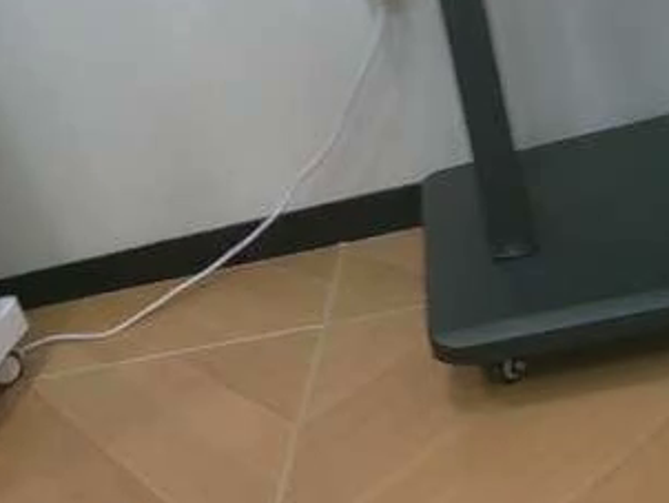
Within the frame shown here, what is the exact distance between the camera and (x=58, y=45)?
3.822 feet

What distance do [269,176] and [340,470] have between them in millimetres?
547

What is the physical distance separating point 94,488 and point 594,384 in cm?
48.7

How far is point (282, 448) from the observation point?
81.1cm

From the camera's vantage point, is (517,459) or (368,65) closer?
(517,459)

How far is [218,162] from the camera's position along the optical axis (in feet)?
3.968

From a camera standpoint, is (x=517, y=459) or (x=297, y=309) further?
(x=297, y=309)

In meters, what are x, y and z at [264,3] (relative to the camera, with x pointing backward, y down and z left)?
(-1.113, -0.308, 0.089)

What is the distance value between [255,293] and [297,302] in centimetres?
8.2

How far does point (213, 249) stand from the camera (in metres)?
1.252

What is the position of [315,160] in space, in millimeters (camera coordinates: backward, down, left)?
(-1185, -120, 27)

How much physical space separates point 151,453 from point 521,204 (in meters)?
0.439

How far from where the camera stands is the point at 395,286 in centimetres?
106.5

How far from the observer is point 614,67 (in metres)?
1.096

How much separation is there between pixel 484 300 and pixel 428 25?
0.442 m

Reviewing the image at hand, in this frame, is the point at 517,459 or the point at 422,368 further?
the point at 422,368

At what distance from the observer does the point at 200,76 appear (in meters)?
1.161

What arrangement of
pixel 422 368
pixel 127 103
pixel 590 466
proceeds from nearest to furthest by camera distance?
pixel 590 466 < pixel 422 368 < pixel 127 103

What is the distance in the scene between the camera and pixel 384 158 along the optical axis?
1178mm

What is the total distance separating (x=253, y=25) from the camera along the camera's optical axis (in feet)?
3.691

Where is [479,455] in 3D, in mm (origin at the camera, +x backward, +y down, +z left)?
(-727, 172, -122)

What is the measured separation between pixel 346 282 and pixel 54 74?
48.9cm

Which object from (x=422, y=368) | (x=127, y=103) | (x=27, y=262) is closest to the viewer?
(x=422, y=368)
